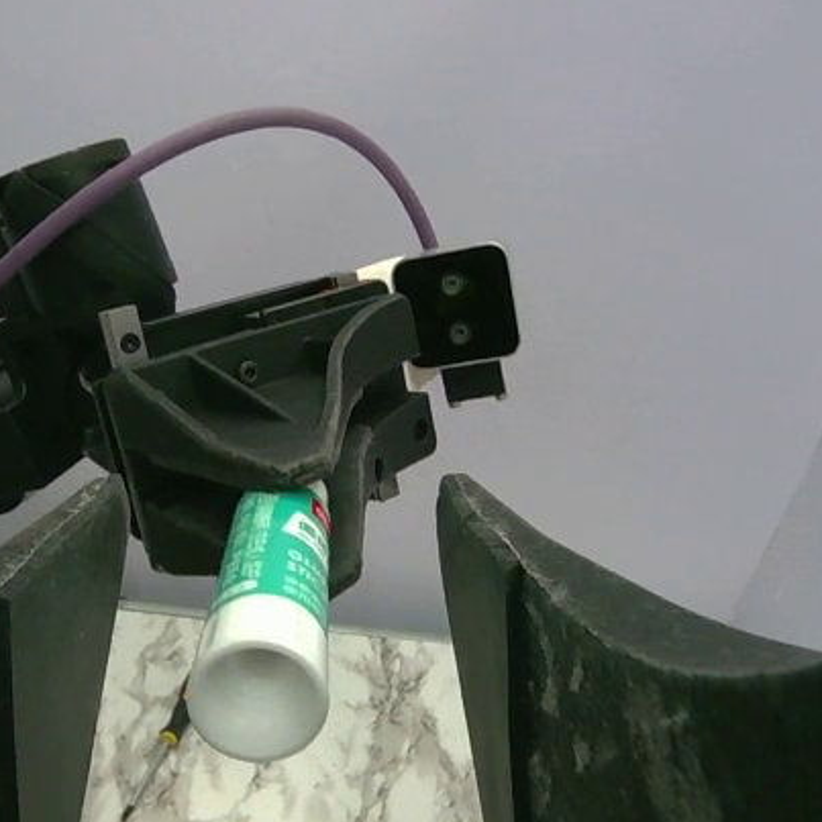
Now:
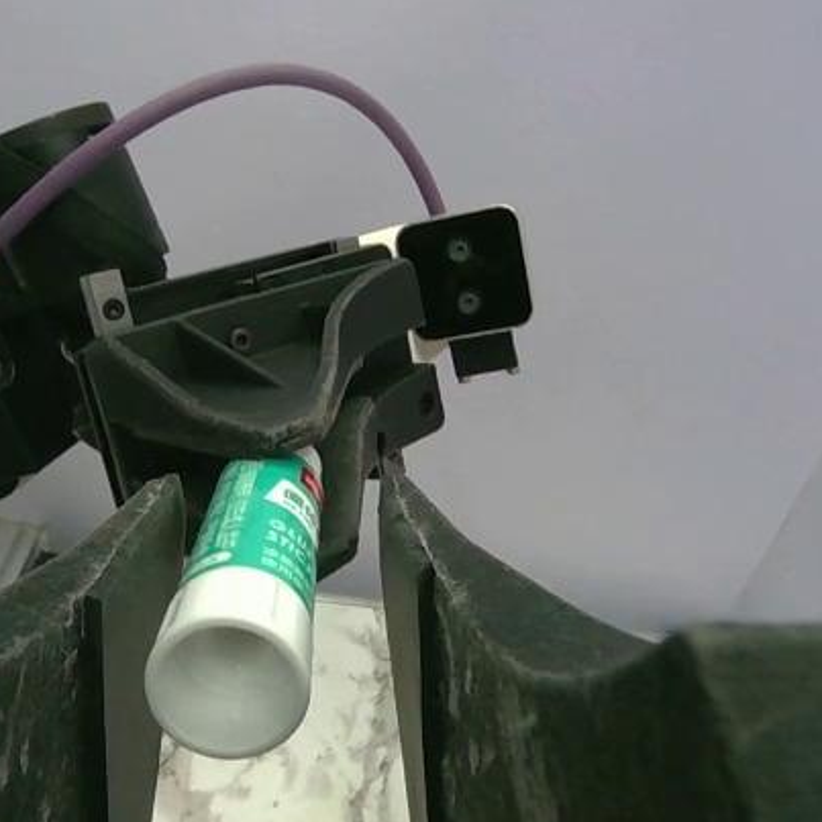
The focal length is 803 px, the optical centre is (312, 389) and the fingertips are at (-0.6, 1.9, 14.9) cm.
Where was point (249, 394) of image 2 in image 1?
[260, 427]
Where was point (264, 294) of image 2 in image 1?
[270, 329]
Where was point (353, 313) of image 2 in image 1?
[354, 348]
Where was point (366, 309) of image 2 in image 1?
[365, 343]
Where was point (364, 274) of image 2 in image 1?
[363, 310]
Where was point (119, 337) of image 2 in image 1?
[136, 370]
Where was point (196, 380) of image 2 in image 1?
[209, 412]
